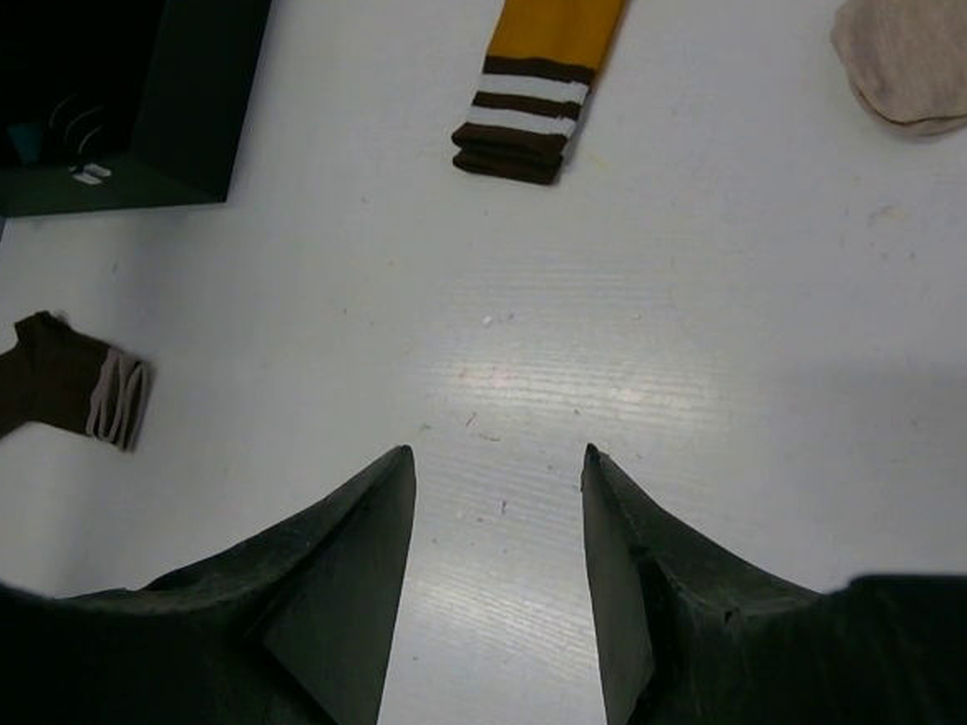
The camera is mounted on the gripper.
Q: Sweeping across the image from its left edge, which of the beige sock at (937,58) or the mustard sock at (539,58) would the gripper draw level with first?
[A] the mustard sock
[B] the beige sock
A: A
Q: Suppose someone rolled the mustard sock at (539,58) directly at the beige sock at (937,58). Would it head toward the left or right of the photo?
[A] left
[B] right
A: B
